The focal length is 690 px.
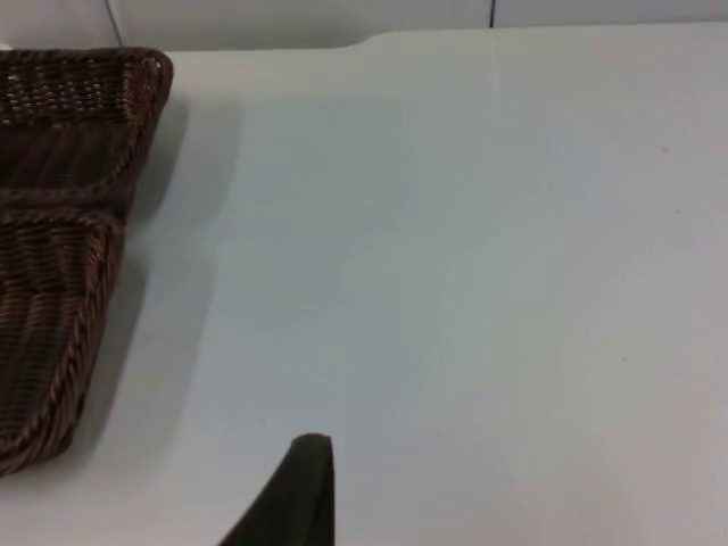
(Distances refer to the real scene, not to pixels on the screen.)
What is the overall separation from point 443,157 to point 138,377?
1.004 ft

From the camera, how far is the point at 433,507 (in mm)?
398

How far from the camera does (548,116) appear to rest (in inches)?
24.41

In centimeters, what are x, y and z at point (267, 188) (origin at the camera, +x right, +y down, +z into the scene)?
(-7.9, -8.8, 58.2)

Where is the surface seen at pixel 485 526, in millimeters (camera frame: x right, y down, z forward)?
(68, 131, 390)

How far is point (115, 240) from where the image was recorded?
0.461 m

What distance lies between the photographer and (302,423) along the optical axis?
0.438 meters

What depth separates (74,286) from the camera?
50.2 centimetres

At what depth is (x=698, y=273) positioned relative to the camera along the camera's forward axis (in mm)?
496

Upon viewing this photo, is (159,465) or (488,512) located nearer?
(488,512)

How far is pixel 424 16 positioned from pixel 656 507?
1.729 ft

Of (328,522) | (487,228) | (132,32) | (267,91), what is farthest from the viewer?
(132,32)

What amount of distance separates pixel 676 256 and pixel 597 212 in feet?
0.220

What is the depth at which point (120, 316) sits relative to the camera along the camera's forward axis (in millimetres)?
502

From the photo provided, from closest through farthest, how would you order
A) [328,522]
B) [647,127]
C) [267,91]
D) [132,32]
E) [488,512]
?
[328,522] < [488,512] < [647,127] < [267,91] < [132,32]

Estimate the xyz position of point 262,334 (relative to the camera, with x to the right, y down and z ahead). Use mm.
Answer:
(-70, 30, 484)

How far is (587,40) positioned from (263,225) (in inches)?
15.26

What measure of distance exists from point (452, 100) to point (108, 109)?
1.018 ft

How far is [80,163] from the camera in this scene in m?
0.590

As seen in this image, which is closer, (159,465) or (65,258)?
(159,465)

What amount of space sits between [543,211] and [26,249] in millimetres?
382

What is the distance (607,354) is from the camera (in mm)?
457

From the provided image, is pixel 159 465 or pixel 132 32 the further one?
pixel 132 32
